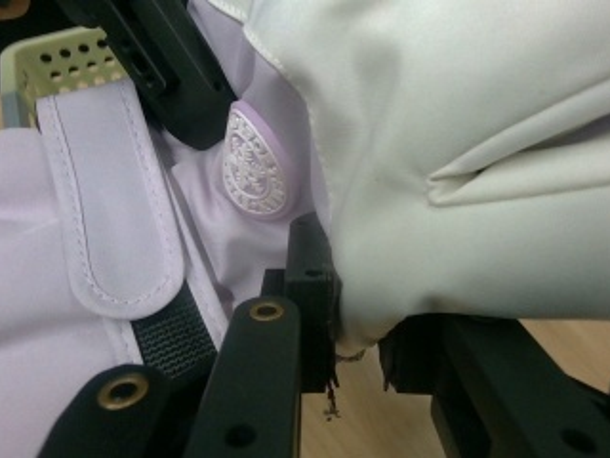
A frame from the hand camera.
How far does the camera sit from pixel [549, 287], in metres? ~0.060 metres
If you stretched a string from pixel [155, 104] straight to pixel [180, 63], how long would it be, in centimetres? ~1.6 centimetres
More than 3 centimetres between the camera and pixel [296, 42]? yes
